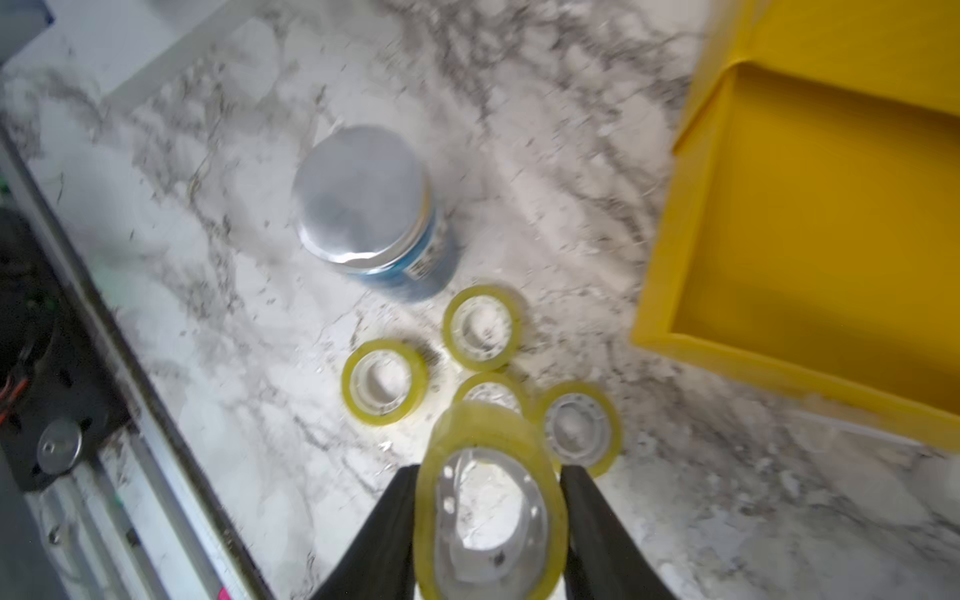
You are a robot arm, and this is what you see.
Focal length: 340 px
Which of the blue jar at (371, 223) and the glossy yellow-green tape roll at (385, 371) is at the greater distance from the camera?
A: the glossy yellow-green tape roll
B: the blue jar
=> A
Ignore everything else; how wide is the glossy yellow-green tape roll at (385, 371)?
A: 1.0 cm
B: 5.0 cm
C: 1.7 cm
D: 2.9 cm
=> B
